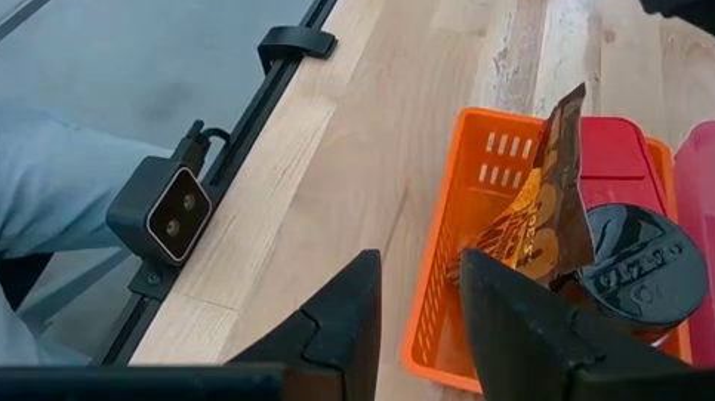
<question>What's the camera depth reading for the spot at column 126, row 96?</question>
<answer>162.2 centimeters</answer>
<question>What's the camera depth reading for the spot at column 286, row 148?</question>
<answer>33.5 centimeters</answer>
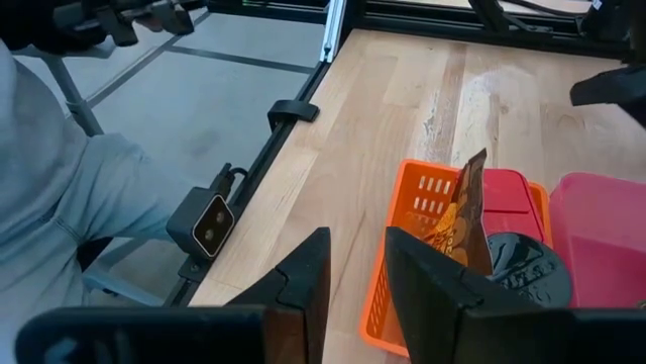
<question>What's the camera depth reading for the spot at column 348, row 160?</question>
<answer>35.8 centimeters</answer>
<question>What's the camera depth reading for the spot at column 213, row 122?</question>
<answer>171.9 centimeters</answer>
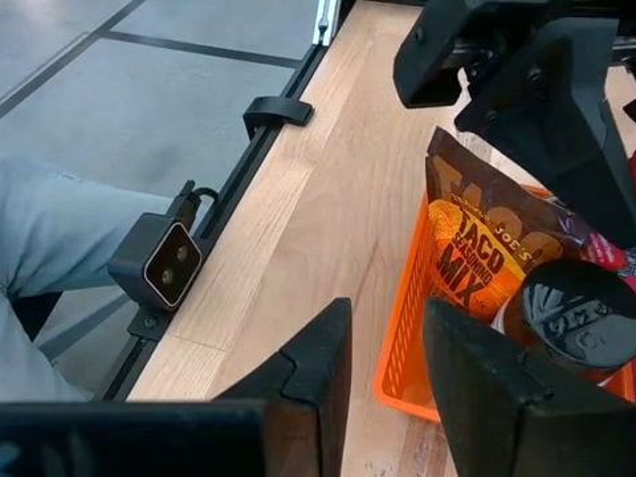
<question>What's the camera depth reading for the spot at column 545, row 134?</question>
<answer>14.6 centimeters</answer>
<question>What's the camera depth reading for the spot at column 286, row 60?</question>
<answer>198.0 centimeters</answer>
